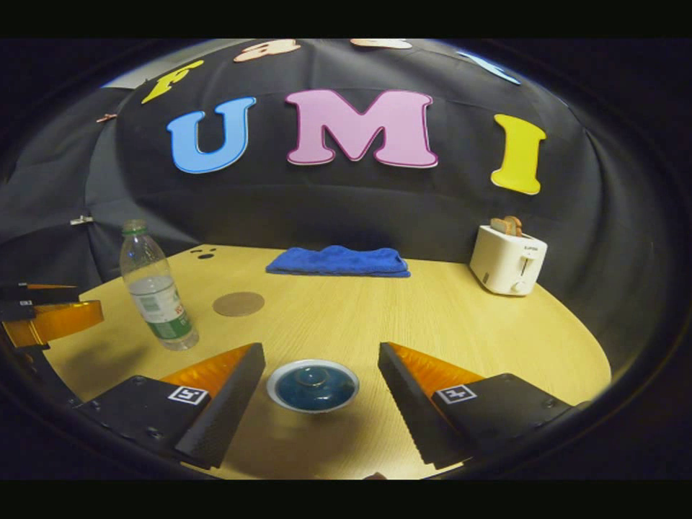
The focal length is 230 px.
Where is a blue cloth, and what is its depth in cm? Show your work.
Location: (338, 261)
Endpoints: (275, 259), (405, 262)
Apparent size = sqrt((405 - 275)^2 + (262 - 259)^2) = 130 px
Real size ≈ 34.0 cm
Depth = focal length * real size / apparent size = 230 * 34.0 / 130 = 60.2 cm
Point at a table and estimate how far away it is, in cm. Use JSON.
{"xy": [363, 318], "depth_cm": 37.6}
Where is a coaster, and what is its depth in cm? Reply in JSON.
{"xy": [238, 303], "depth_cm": 43.0}
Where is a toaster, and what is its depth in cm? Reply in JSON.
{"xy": [508, 257], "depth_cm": 36.9}
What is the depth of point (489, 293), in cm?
42.3
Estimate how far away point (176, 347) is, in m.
0.272
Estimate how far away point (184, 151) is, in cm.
59.1
